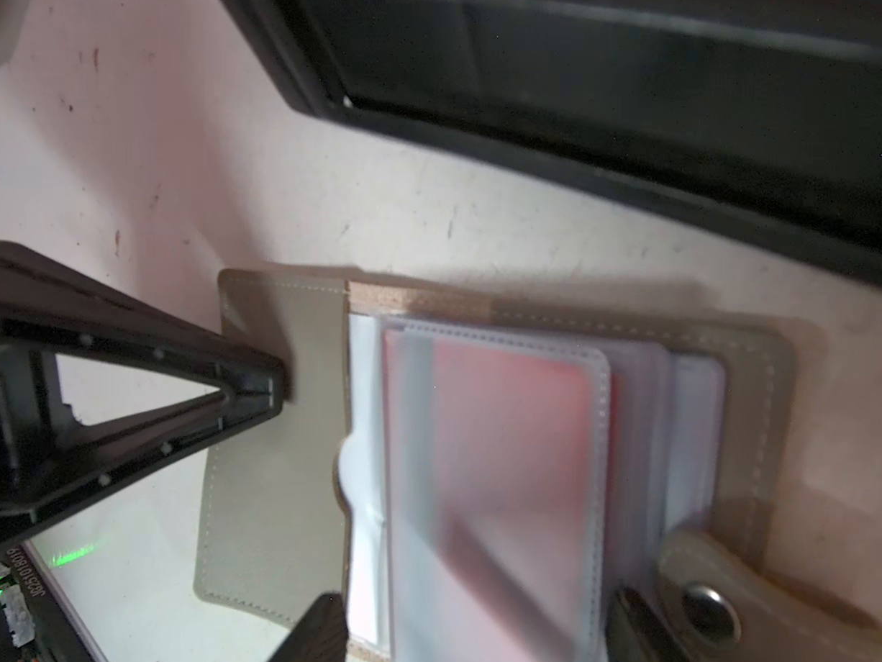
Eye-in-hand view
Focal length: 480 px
Measured from the fingertips, the sleeved red credit card at [522, 450] is 32 mm away.
Aligning the TCP with the unfolded card holder at [267, 510] requires a shift to the left.
Only counting the approach direction, the unfolded card holder at [267, 510] is forward of the fingertip plane by 59 mm.
